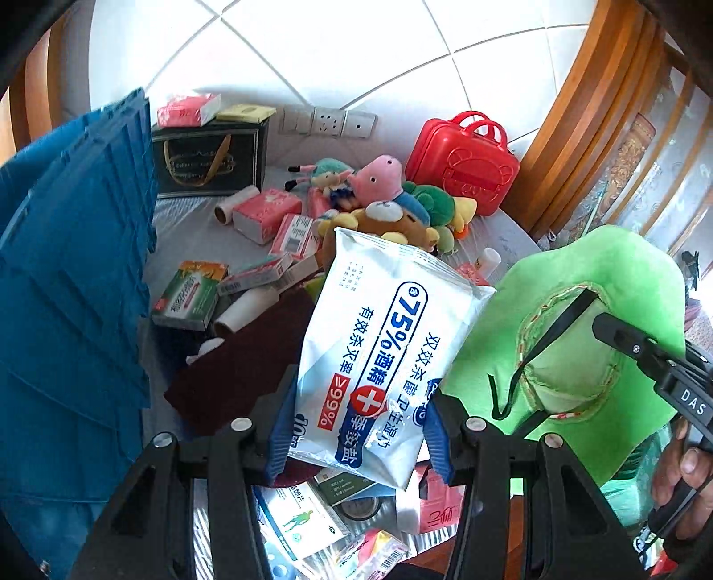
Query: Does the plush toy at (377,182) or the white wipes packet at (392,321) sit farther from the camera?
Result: The plush toy
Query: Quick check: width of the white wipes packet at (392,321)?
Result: 5.3 centimetres
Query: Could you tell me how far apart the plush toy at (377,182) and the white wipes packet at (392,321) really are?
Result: 42.8 centimetres
